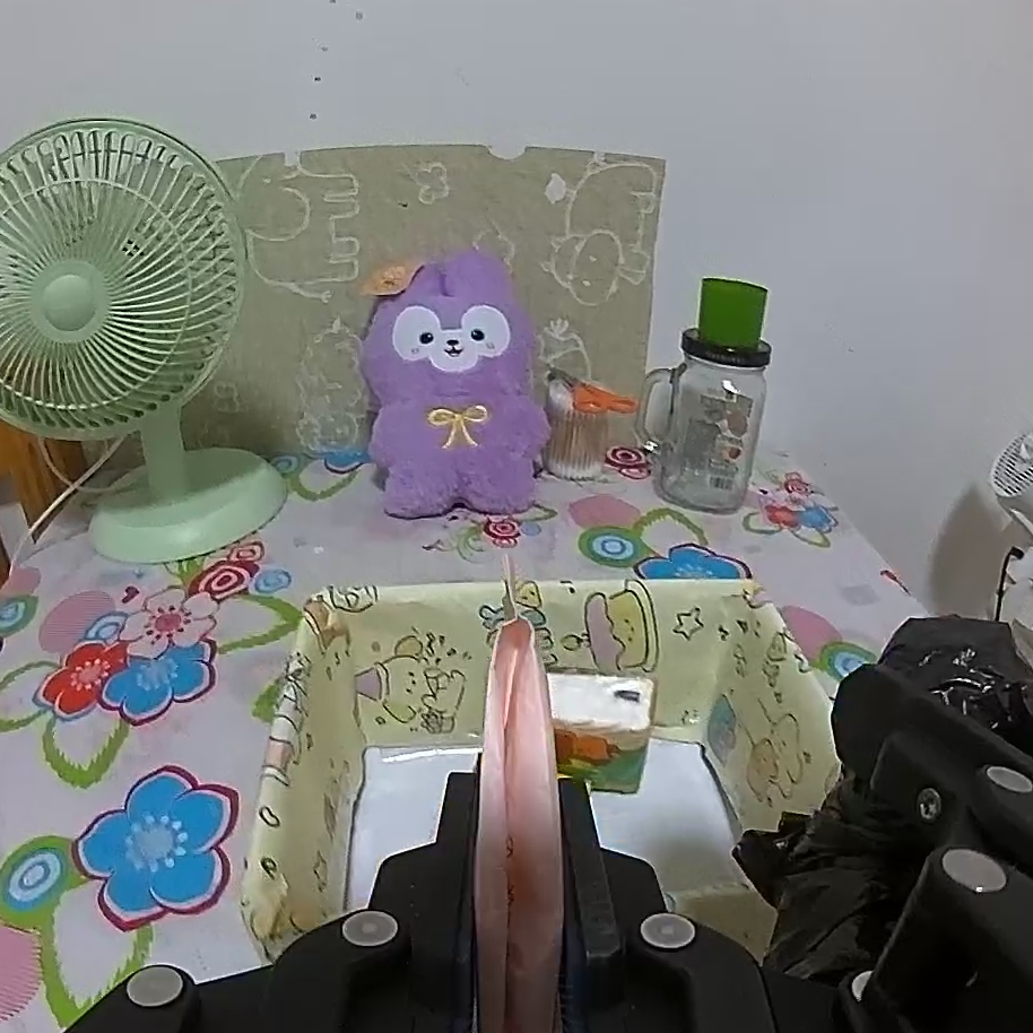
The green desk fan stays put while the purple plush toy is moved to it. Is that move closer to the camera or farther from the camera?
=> closer
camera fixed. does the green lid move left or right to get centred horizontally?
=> left
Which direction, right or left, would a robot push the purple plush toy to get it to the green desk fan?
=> left
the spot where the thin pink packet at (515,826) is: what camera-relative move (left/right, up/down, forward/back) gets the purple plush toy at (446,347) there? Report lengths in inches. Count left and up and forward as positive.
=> [-1.8, -9.0, -16.2]
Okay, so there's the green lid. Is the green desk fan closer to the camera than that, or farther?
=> closer
